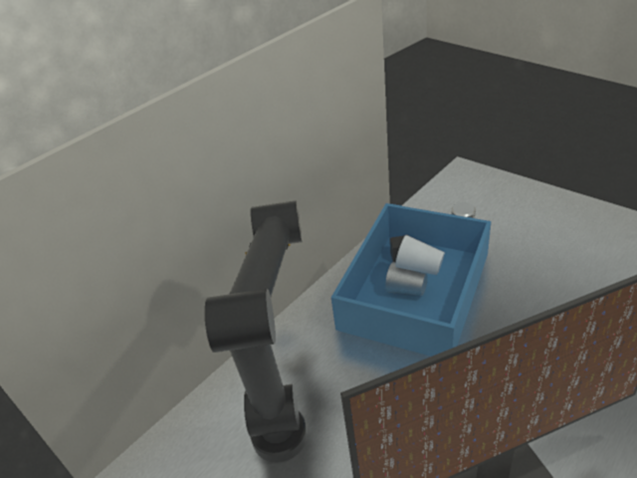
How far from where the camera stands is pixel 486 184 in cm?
183.3

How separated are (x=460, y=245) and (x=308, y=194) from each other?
22.84 inches

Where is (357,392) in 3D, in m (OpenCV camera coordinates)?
(0.050, 0.195, 0.703)

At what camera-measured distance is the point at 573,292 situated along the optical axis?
1433 millimetres

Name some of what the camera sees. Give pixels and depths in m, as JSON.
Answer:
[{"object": "cup", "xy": [405, 281], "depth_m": 1.437}]

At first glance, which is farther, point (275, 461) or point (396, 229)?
point (396, 229)

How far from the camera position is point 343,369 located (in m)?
1.328

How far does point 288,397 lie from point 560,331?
1.793 feet

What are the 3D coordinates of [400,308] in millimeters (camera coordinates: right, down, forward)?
(215, 181, 1455)

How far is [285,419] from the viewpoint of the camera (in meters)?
1.100

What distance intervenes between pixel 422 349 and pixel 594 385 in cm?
44.2

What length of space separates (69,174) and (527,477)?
1.143 m

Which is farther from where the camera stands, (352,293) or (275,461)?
(352,293)

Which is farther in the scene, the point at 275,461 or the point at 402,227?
the point at 402,227

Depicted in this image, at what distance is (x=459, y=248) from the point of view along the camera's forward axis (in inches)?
62.79

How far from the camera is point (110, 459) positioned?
1653mm

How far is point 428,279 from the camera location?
5.001 feet

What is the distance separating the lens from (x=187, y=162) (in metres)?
1.474
